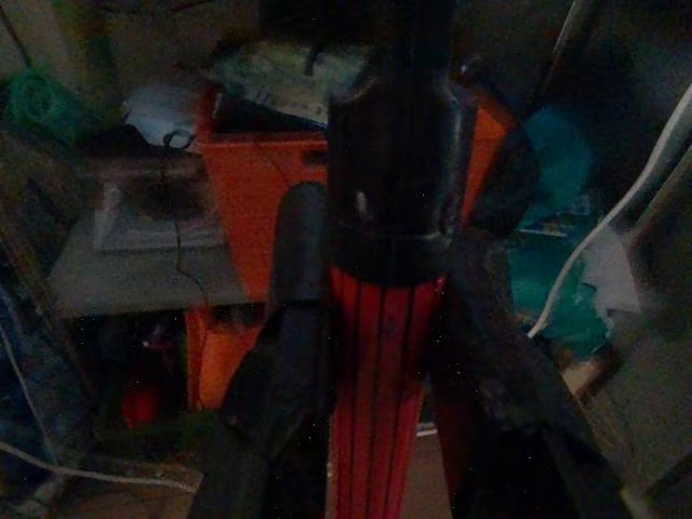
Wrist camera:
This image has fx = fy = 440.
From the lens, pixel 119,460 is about 71.7 cm away.
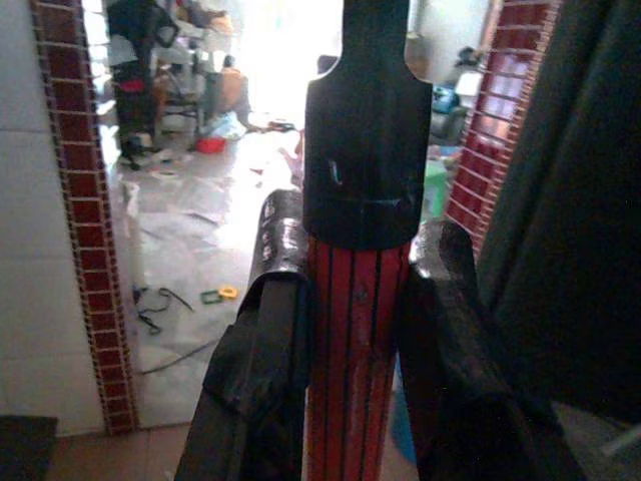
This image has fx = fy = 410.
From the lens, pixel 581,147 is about 94.0 cm away.
